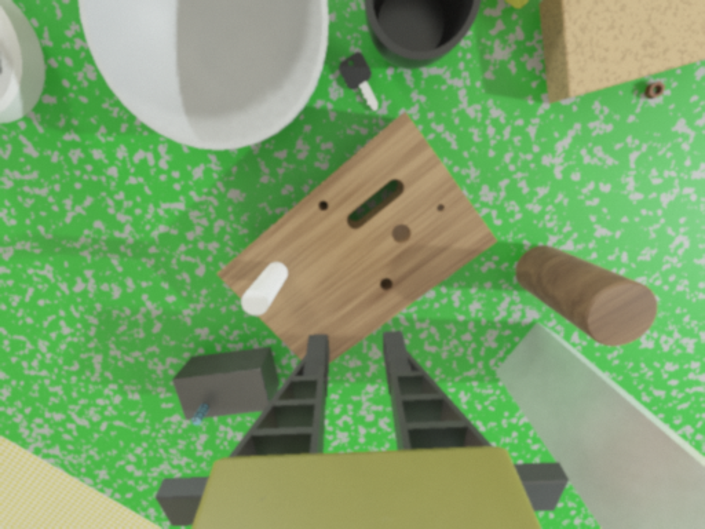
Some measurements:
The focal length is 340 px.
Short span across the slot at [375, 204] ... 0.5 inches
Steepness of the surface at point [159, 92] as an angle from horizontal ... 61 deg
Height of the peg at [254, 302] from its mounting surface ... 2.2 inches
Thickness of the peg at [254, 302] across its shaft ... 0.6 inches
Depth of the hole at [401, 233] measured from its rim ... 0.3 inches
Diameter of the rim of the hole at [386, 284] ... 0.4 inches
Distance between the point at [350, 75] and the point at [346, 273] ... 5.5 inches
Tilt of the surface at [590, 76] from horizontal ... 0 deg
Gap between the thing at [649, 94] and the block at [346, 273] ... 5.7 inches
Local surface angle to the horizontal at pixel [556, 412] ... 90 deg
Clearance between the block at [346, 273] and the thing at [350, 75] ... 0.6 inches
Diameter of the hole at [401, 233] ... 0.5 inches
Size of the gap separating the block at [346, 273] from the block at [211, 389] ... 1.2 inches
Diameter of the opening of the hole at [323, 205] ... 0.3 inches
